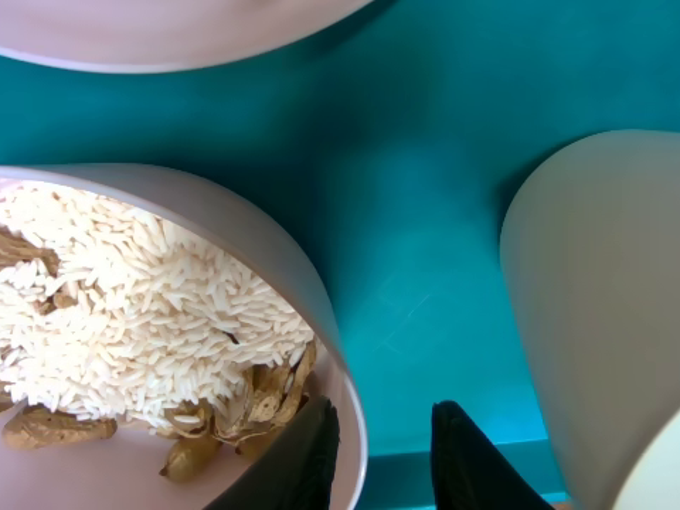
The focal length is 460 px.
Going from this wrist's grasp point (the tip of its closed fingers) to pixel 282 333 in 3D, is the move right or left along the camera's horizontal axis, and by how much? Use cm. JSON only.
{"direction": "left", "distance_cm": 2.4}

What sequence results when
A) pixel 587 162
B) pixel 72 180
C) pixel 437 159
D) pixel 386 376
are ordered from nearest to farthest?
pixel 72 180, pixel 587 162, pixel 437 159, pixel 386 376

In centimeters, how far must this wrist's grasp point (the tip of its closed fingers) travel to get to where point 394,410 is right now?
6.5

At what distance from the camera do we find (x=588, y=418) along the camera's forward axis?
2.36 inches

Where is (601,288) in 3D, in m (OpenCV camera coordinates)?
(0.040, 0.005, 0.067)

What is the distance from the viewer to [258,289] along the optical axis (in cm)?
11.9

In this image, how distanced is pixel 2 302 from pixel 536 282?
0.405 feet

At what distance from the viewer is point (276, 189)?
4.91 inches

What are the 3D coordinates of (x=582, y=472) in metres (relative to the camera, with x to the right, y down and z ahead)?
(0.033, 0.030, 0.060)

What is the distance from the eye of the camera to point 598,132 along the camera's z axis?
0.365 feet

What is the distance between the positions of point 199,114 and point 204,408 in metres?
0.082

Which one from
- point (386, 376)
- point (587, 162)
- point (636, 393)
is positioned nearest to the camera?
point (636, 393)

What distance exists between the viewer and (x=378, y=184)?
122 millimetres

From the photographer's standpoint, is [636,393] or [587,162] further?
[587,162]

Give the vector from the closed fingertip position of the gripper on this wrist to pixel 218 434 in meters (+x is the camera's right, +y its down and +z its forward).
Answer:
(-0.040, 0.013, 0.028)

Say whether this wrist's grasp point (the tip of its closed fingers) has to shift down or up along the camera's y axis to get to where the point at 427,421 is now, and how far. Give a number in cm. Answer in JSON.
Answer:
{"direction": "down", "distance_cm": 2.4}

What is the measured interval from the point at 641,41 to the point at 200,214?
10.6 centimetres

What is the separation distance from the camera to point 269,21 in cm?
9.1

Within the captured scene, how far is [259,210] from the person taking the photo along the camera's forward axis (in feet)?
0.392

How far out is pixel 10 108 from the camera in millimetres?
121

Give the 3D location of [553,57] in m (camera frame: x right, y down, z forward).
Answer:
(0.051, -0.047, 0.105)

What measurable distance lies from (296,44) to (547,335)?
0.278 feet

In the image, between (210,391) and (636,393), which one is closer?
(636,393)

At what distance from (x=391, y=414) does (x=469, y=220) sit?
75mm

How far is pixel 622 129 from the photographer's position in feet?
0.360

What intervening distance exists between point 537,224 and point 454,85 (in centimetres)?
4.0

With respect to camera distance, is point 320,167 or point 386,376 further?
point 386,376
